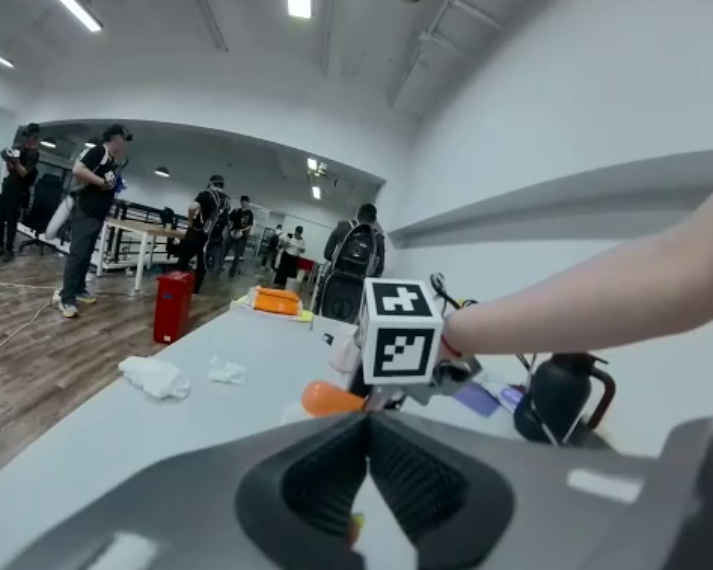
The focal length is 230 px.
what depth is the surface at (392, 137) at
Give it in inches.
Approximately 101.5 in.
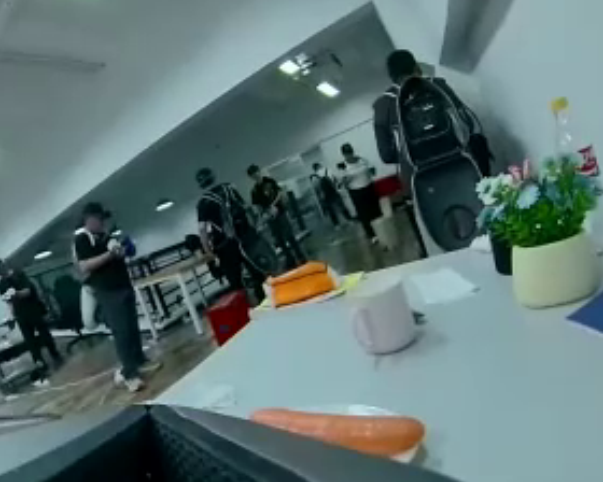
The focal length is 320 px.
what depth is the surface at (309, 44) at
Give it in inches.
Approximately 99.0 in.
